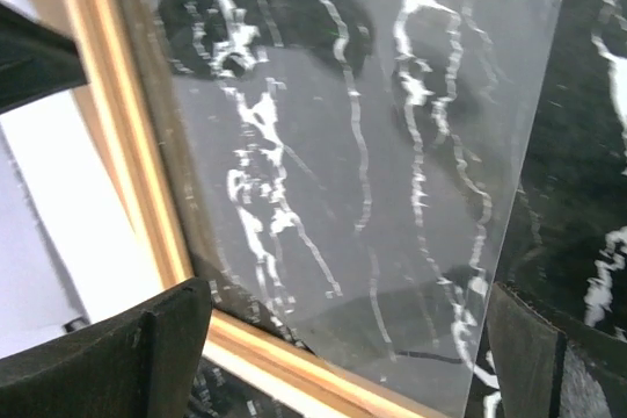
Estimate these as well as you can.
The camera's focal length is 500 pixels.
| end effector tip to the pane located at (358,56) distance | 3.3 inches |
